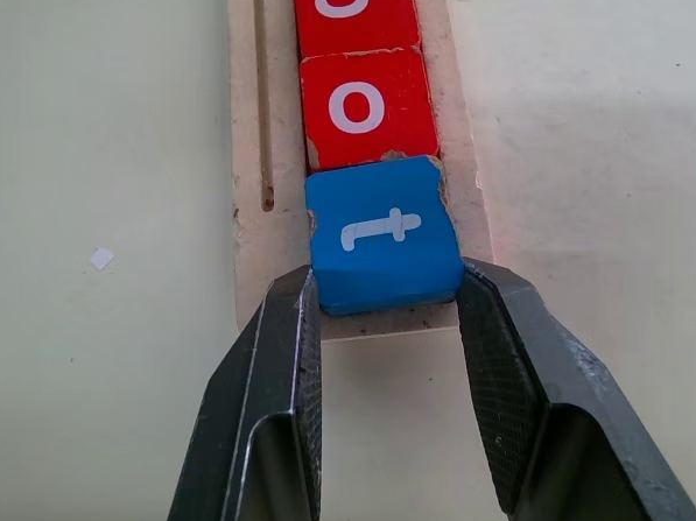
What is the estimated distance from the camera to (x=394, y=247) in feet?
0.317

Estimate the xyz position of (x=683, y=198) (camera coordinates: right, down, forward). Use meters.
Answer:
(0.086, -0.016, 0.116)

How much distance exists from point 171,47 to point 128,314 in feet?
0.261

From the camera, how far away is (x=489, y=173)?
11.9cm

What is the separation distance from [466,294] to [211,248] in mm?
65

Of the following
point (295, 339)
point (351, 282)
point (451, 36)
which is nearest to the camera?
point (295, 339)

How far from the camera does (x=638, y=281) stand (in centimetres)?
11.1

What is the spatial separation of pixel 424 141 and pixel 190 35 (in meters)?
0.081

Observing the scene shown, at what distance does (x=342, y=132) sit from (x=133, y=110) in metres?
0.066

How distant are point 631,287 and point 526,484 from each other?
6.8 cm

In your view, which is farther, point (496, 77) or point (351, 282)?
point (496, 77)

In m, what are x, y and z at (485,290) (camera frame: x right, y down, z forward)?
(0.024, 0.005, 0.079)

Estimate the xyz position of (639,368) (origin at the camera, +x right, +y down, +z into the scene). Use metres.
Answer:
(0.067, 0.025, 0.105)

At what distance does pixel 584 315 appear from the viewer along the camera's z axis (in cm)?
10.9

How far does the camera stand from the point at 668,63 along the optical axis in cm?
12.7

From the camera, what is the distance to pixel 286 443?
61 mm

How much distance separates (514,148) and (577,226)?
0.085 feet

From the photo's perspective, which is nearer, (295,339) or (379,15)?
(295,339)

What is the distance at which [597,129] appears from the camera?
0.400 feet

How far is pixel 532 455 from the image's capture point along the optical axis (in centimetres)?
6.2

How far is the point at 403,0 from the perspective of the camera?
11.8cm

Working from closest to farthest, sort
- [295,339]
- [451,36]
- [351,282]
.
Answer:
[295,339] → [351,282] → [451,36]
